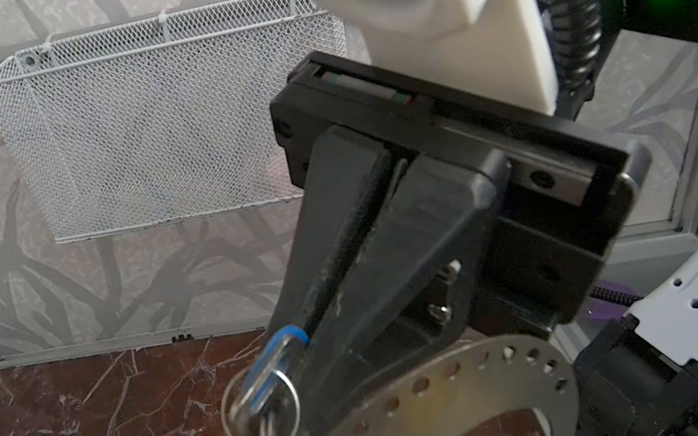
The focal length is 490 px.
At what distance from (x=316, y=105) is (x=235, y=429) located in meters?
0.086

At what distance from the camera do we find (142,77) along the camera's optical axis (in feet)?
1.661

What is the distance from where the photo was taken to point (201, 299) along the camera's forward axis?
2.322 ft

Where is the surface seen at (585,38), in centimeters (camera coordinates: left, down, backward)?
(-5.5, -4.0, -12.8)

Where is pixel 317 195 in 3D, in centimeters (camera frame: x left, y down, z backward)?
(1.0, -0.6, -13.4)

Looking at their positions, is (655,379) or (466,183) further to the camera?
(655,379)

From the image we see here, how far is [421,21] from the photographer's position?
0.091m

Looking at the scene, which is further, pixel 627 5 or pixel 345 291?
pixel 627 5

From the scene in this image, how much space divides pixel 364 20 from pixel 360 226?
2.07 inches

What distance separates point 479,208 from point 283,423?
65 millimetres

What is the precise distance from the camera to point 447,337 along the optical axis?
0.157 m

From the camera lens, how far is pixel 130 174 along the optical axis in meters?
0.556

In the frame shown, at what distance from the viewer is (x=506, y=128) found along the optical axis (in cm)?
14.0

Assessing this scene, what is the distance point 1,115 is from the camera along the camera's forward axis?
42.4 cm

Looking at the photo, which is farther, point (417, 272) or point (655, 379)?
point (655, 379)

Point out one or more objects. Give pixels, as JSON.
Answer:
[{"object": "small ring", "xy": [262, 411]}, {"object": "keyring", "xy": [283, 362]}]

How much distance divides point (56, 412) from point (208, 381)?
0.622 ft

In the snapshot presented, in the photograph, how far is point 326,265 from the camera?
0.416 ft
